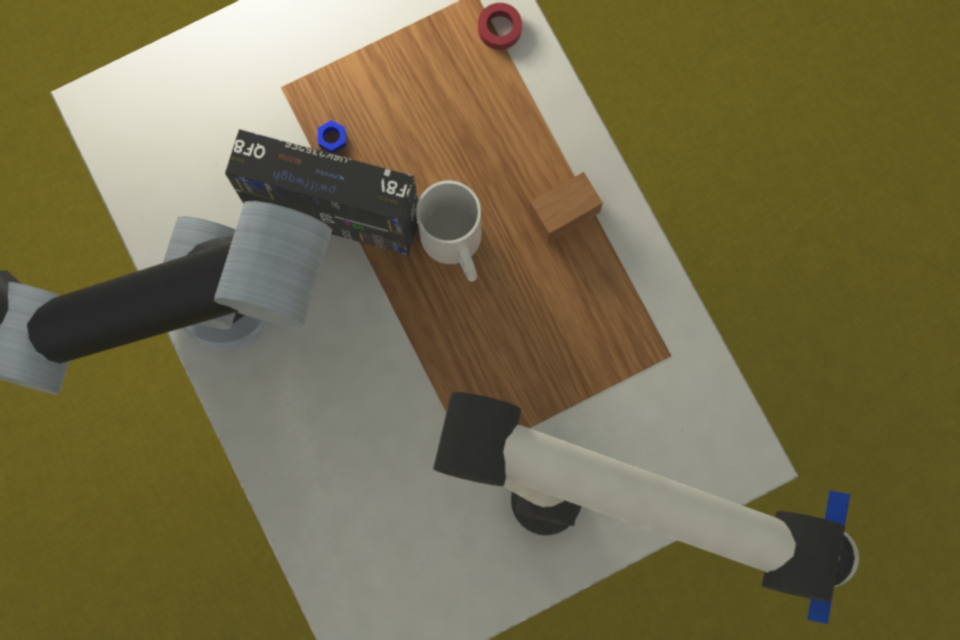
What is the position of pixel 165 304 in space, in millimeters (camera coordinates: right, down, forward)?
(-308, -15, 1556)

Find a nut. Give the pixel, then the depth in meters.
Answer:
(327, 129), 1.877 meters

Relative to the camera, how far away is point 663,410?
1.825 meters

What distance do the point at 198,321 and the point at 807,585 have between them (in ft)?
2.097

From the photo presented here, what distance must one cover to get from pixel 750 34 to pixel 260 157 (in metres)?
1.247

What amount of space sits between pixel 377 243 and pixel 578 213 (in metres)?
0.235

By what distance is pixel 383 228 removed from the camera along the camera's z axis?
1.754 meters

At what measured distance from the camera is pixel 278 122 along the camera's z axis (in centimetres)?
189.0

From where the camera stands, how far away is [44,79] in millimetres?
2690

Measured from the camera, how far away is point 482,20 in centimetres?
189.1

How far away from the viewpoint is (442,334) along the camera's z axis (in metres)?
1.842

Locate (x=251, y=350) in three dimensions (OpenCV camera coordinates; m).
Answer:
(-0.265, 0.035, 1.841)

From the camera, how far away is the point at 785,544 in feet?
4.420

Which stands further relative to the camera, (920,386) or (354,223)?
(920,386)

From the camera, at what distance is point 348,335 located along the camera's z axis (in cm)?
184.3

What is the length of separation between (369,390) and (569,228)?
0.299 meters

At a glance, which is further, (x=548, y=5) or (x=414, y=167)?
(x=548, y=5)

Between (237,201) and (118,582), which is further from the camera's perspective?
(118,582)
